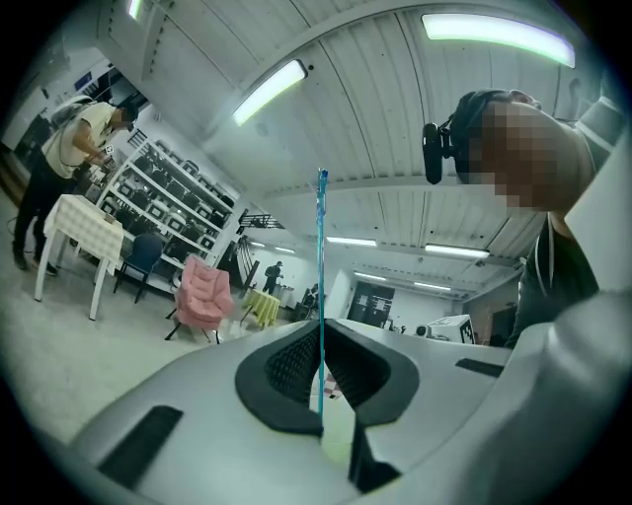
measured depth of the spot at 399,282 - 4.91 metres.
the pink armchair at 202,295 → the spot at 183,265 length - 0.89 metres.
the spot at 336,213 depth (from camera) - 3.27 metres.
